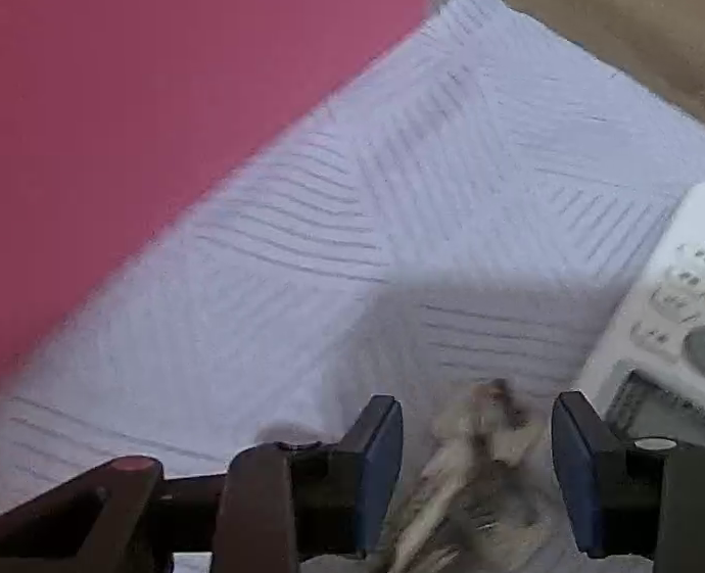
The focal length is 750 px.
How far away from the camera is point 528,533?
0.547 ft

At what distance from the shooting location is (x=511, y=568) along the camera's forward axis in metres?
0.16

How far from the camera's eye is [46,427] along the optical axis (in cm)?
17.4

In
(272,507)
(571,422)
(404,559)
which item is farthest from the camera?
(404,559)

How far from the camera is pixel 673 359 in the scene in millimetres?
181

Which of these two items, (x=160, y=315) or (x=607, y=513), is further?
(x=160, y=315)

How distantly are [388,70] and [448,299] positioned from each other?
0.10m

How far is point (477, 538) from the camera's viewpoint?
0.544 feet

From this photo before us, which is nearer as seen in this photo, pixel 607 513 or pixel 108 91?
pixel 607 513

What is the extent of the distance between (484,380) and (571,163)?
0.09 m

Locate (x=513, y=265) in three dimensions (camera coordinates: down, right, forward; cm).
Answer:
(-0.6, 4.6, 21.5)

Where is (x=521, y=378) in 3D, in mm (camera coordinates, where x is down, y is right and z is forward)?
(24, 43, 193)

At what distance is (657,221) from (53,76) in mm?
184

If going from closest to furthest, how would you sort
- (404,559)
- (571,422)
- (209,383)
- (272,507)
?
(272,507) < (571,422) < (404,559) < (209,383)

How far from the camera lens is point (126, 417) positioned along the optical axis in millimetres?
178

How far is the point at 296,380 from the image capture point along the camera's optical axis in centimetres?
18.9

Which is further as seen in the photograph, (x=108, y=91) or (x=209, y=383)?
(x=209, y=383)

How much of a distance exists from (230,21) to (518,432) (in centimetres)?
12.3

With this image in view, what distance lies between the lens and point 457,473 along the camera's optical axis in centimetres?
17.5

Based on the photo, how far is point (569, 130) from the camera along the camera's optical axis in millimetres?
252

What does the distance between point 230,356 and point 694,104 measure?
525mm

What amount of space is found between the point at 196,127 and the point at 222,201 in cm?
3.0

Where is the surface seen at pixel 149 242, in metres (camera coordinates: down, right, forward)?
(-0.012, -0.057, 0.207)
